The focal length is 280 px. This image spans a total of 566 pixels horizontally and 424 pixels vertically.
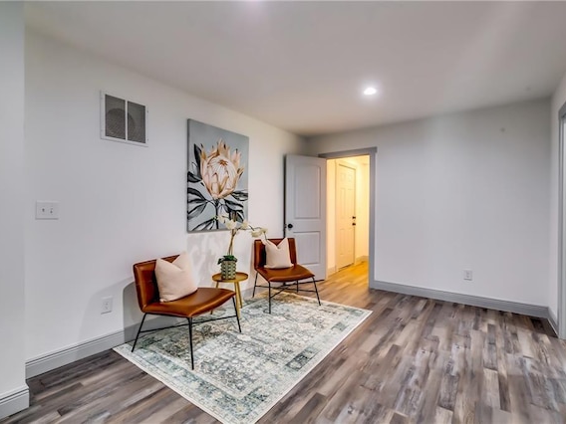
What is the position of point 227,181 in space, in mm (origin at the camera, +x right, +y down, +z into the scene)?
(-651, -358, 3354)

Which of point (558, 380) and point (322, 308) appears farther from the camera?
point (322, 308)

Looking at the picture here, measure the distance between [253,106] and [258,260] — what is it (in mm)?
1884

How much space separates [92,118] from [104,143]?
20 centimetres

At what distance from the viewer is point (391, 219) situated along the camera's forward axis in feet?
13.3

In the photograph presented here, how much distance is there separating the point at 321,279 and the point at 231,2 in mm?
3837

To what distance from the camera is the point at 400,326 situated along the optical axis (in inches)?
111

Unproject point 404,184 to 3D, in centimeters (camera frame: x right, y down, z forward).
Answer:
(168, -38, 394)

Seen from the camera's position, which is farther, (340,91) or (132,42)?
(340,91)

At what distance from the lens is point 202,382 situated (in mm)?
1901

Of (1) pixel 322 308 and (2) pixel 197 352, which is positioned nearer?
(2) pixel 197 352

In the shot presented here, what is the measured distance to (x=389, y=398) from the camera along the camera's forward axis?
69.4 inches

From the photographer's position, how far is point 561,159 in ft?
8.50

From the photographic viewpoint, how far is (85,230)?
223 centimetres

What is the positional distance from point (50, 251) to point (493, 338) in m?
3.72

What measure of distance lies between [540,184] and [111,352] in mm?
4529

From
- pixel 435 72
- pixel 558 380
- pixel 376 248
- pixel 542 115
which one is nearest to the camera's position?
pixel 558 380

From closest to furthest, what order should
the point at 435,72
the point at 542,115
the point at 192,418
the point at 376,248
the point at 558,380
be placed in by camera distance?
the point at 192,418 < the point at 558,380 < the point at 435,72 < the point at 542,115 < the point at 376,248

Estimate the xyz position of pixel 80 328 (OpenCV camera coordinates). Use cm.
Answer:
(-157, 91, 221)

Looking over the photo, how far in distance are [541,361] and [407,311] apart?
1225 mm

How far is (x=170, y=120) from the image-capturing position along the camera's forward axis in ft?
9.31

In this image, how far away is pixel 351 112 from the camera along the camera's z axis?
357 centimetres

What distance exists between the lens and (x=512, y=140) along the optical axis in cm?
324
